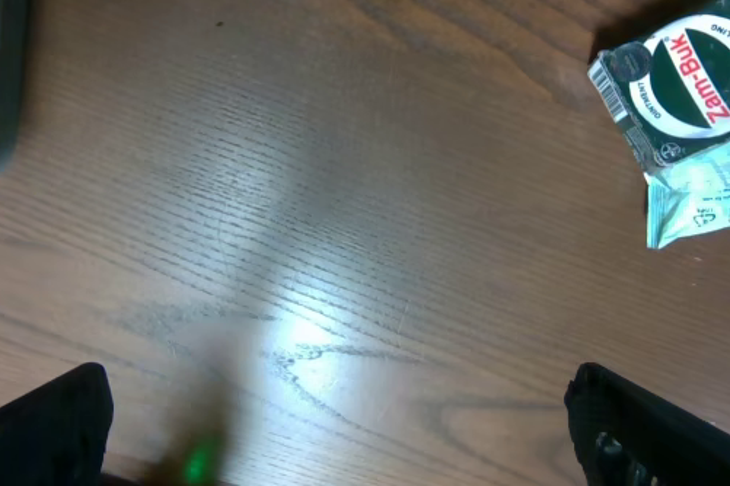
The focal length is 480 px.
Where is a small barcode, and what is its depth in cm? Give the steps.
Location: (603, 85)
Edge pixels: (593, 64), (621, 117)
Size in the image = √((621 - 593)² + (117 - 64)²) = 60 px
Real size ≈ 2.9 cm
Depth = focal length × real size / size in the image = 480 × 2.9 / 60 = 23.2 cm
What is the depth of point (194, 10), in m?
0.24
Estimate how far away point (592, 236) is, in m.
0.28
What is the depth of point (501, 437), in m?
0.34
